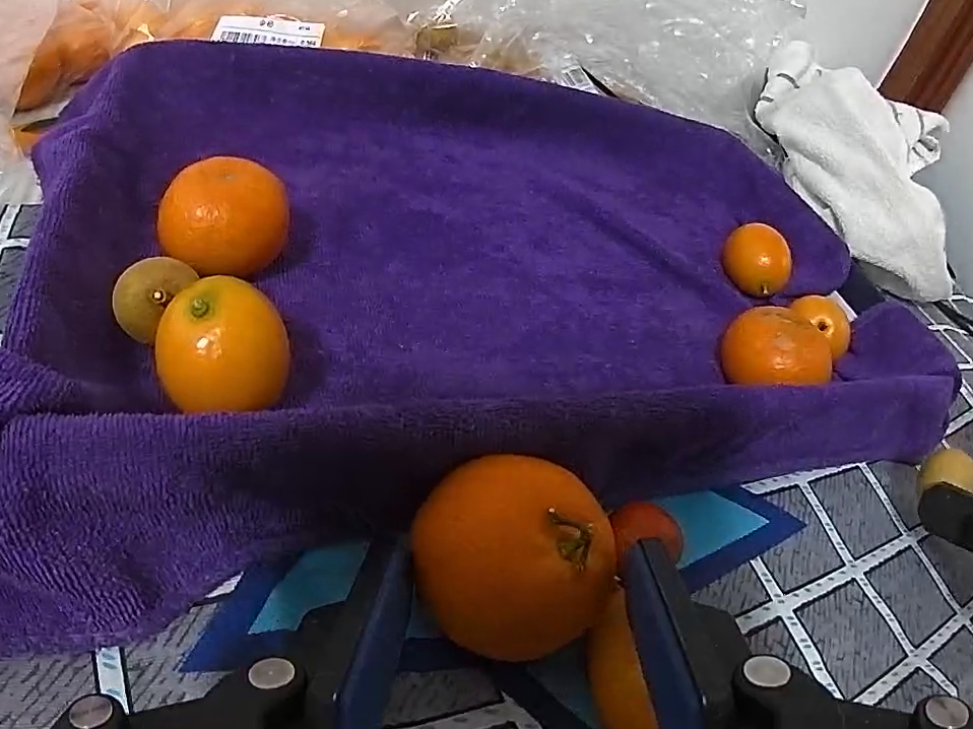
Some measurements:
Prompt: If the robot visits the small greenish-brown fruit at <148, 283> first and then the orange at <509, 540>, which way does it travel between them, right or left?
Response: Right.

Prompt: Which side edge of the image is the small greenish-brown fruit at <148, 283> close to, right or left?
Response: Left.

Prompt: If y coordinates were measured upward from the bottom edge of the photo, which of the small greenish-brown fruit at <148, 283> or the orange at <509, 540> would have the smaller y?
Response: The orange.

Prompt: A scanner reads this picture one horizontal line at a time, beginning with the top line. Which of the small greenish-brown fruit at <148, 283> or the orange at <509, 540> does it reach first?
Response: The small greenish-brown fruit.

